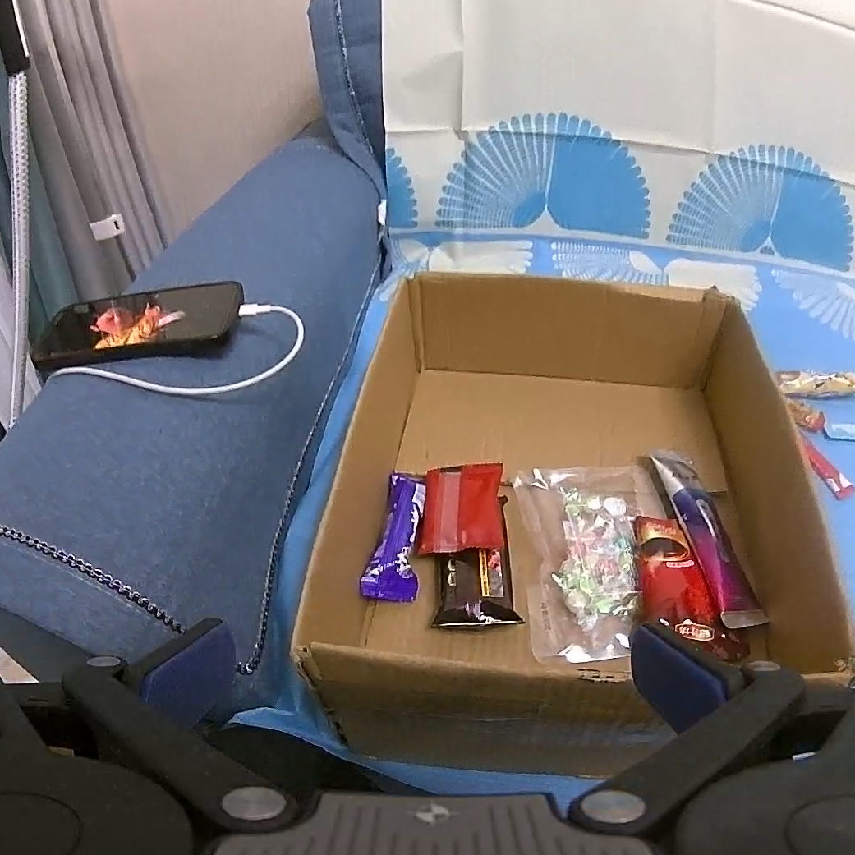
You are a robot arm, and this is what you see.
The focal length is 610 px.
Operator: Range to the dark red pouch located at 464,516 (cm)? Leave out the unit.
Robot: 40.8
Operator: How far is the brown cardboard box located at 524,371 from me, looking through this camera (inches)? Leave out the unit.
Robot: 21.2
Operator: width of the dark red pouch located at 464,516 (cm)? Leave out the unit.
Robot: 5.0
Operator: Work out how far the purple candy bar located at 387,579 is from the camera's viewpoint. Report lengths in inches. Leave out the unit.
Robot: 14.9
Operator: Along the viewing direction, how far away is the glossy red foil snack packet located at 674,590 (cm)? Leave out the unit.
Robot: 36.9
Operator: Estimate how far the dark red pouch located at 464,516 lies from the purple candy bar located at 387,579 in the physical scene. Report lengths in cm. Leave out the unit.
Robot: 6.9
